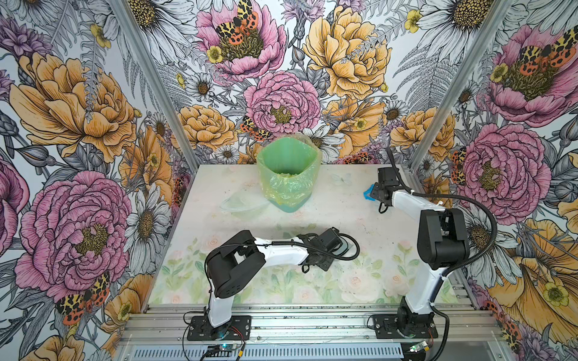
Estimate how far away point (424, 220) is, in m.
0.550
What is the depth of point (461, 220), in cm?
53.7
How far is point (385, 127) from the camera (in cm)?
109.9
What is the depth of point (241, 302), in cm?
80.5
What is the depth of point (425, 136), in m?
1.121
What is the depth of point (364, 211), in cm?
108.1
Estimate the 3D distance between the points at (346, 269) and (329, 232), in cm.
26.2
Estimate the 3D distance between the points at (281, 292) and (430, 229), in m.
0.548
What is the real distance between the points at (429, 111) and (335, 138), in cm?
43.5
